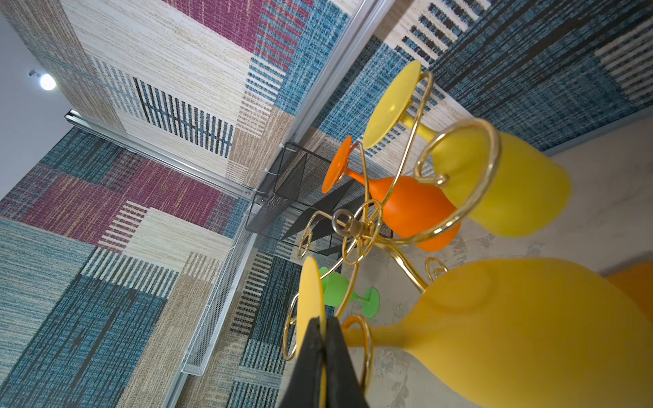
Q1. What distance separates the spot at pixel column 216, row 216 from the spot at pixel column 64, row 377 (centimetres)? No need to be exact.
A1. About 48 cm

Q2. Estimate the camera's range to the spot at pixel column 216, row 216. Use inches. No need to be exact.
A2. About 31 in

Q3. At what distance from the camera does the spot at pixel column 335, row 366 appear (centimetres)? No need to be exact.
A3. About 7 cm

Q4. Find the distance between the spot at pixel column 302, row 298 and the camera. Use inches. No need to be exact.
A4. About 5 in

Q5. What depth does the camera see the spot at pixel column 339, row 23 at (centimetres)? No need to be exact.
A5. About 33 cm

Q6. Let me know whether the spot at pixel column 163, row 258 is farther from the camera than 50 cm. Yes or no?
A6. Yes

